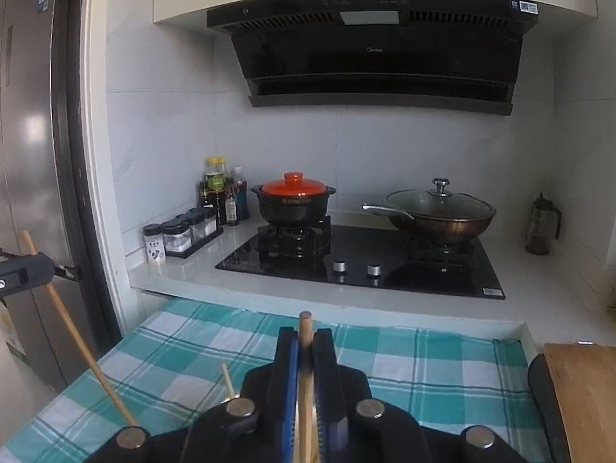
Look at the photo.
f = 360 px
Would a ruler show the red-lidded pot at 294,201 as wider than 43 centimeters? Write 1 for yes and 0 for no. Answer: 0
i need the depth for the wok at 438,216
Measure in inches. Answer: 31.9
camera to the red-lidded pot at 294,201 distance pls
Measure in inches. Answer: 38.2
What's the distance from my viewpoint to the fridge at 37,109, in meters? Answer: 0.792
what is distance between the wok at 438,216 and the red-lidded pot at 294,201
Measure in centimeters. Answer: 38.8
